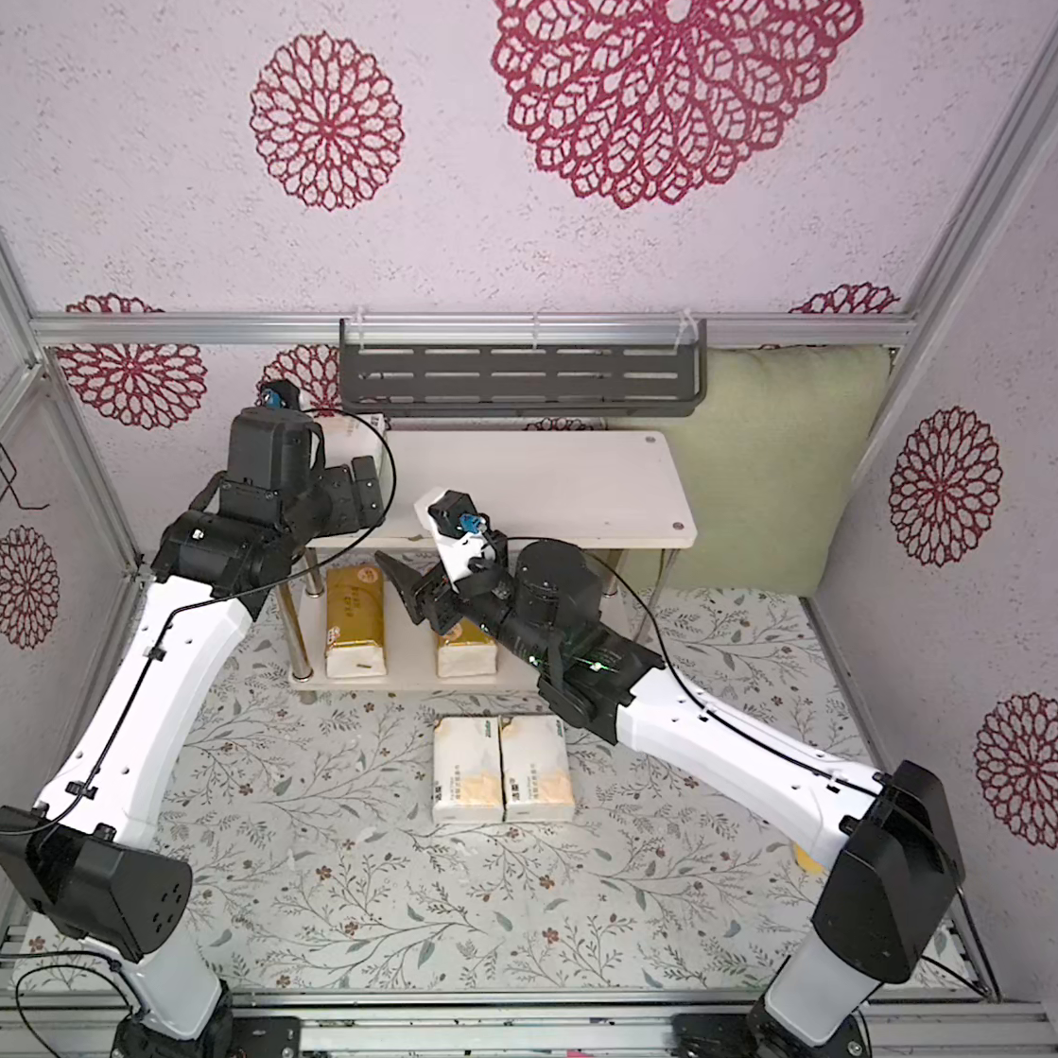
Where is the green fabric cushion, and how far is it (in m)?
(761, 468), 1.001 m
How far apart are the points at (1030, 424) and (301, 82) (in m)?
0.898
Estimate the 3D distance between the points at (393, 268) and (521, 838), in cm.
76.0
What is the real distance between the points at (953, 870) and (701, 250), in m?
0.769
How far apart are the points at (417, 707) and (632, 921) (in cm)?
40.1
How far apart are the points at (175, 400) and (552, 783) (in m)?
0.776
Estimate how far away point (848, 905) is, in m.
0.465
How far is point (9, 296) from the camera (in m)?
0.893
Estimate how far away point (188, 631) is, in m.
0.483
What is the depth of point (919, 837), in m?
0.495
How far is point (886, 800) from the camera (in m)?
0.470
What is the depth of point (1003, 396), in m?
0.835
